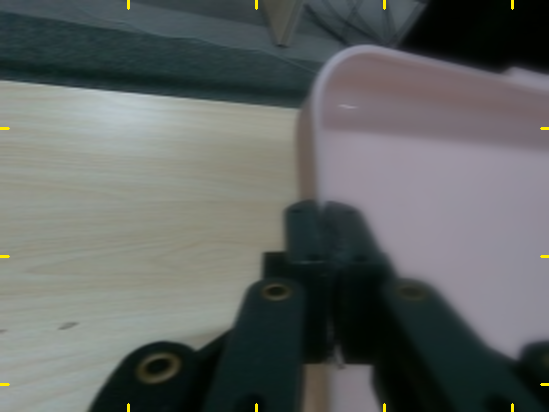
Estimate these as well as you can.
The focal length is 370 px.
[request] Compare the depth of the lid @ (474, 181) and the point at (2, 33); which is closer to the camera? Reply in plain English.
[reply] Of the lid @ (474, 181) and the point at (2, 33), the shallower in depth is the lid @ (474, 181).
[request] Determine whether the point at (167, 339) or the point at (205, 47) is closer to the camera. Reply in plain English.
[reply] Between the point at (167, 339) and the point at (205, 47), the one more in the foreground is the point at (167, 339).
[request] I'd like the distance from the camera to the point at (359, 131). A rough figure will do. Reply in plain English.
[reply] The estimated depth of the point at (359, 131) from the camera is 182 mm.
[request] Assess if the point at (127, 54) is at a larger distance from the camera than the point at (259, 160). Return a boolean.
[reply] True
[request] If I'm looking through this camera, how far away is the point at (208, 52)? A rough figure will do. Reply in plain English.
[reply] The point at (208, 52) appears at a camera distance of 1418 mm.
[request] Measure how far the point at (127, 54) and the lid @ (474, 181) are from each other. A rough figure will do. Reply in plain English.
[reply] The point at (127, 54) and the lid @ (474, 181) are 1330 mm apart.
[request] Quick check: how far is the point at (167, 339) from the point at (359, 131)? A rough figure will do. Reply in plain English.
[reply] A string stretched from the point at (167, 339) to the point at (359, 131) would measure 170 mm.
